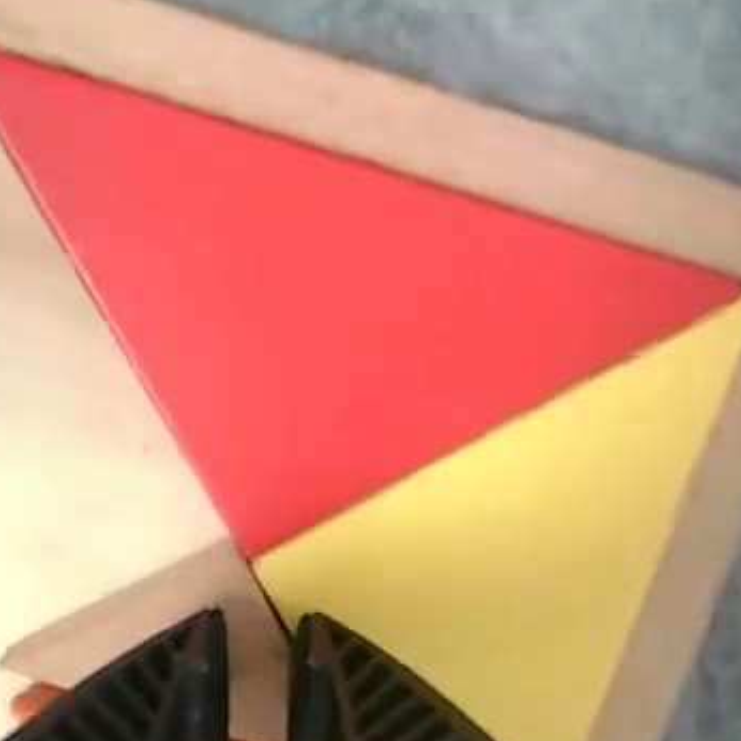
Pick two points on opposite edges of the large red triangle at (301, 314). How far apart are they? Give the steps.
Real span ~ 4.5 cm
Opposite edges: (234, 532), (350, 158)
Span in the image = sqrt((350 - 234)**2 + (532 - 158)**2) = 392 px
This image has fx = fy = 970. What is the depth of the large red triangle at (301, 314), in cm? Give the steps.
Distance from the camera = focal length * real span / span in the image = 970 * 4.5 / 392 = 11.1 cm
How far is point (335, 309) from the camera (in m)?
0.11
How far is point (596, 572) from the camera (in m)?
0.12
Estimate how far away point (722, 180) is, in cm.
11.2
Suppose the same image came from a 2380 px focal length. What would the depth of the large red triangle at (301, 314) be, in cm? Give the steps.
Distance from the camera = focal length * real span / span in the image = 2380 * 4.5 / 392 = 27.3 cm
